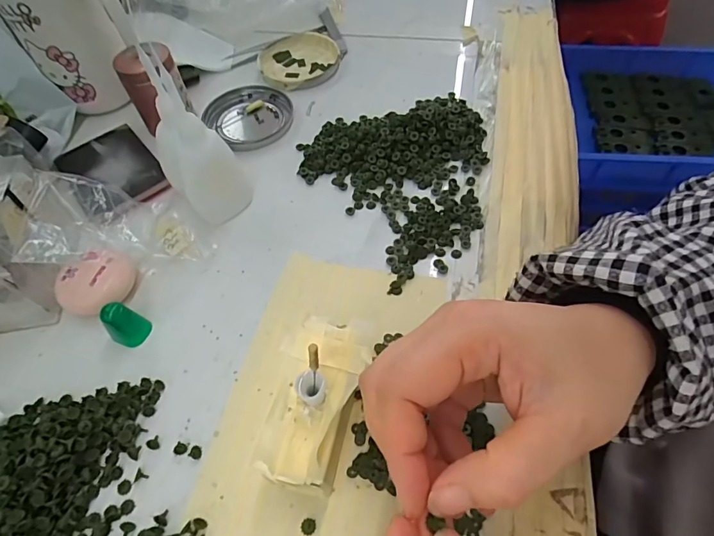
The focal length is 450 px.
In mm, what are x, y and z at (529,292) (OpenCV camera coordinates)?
(88, 13, 228)

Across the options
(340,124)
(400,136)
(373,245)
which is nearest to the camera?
(373,245)

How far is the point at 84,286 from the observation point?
0.941ft

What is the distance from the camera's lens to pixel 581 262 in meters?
0.201

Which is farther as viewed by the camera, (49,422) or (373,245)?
(373,245)

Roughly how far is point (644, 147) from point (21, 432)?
1035mm

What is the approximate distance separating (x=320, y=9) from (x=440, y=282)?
36.7 centimetres

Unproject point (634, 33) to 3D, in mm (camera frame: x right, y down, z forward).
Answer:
(713, -603, 1152)

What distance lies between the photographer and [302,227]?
0.329 metres

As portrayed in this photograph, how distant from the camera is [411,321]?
0.922ft

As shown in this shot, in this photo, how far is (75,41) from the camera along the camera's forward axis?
369 mm

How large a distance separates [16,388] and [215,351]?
0.121 m

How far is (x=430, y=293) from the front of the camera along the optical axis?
0.291 metres

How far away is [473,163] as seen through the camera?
1.161ft

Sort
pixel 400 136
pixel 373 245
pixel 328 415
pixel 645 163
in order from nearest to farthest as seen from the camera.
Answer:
pixel 328 415
pixel 373 245
pixel 400 136
pixel 645 163

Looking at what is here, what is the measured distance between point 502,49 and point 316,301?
1.066ft

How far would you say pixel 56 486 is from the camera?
0.229 m

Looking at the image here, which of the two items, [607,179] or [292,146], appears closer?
[292,146]

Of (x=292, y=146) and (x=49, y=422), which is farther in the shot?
(x=292, y=146)

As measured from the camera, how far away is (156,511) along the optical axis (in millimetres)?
229

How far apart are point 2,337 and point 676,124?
1.129m

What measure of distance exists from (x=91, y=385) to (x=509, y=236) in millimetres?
284

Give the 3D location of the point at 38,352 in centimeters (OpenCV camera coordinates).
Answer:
(-20.4, 5.4, 28.6)
